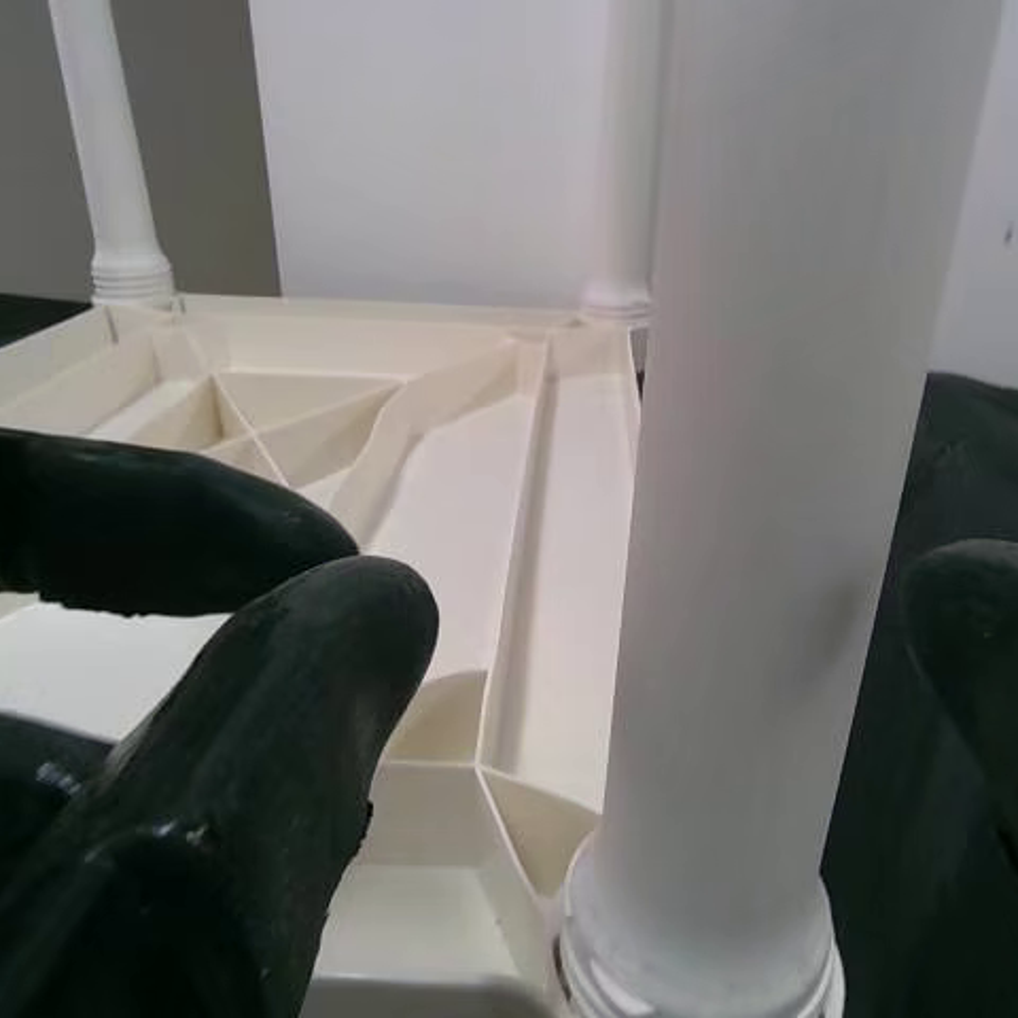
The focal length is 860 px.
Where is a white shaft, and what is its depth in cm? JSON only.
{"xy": [821, 117], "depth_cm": 8.5}
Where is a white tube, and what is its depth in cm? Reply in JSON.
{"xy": [624, 202], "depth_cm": 50.7}
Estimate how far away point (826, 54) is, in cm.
8.3
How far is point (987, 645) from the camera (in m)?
0.086
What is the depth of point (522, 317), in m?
0.529
